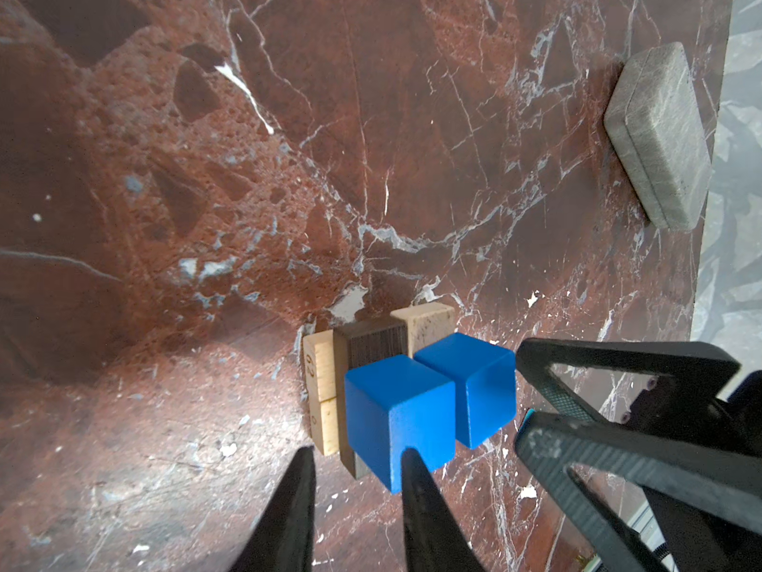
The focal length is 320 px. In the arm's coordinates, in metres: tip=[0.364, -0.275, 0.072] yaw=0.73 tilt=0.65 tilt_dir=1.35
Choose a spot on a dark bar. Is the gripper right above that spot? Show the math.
Dark bar: pixel (374, 339)
Where the gripper would land: (287, 392)
Gap right in the image ≈ 0.026 m
Gap up in the image ≈ 0.026 m
Image right, in the arm's axes = (cos(yaw), sin(yaw)) = (cos(0.73), sin(0.73)) = (0.745, 0.667)
Image up, in the arm's axes = (-sin(yaw), cos(yaw)) = (-0.667, 0.745)
Move = gap right * image right + gap up * image up = 0.026 * (0.745, 0.667) + 0.026 * (-0.667, 0.745) = (0.002, 0.037) m
New position = tip + move = (0.364, -0.275) + (0.002, 0.037) = (0.366, -0.238) m
Distance to move = sqrt(0.002^2 + 0.037^2) = 0.037 m
Lined up (within 0.02 m)? 0.037 >= 0.02, so no
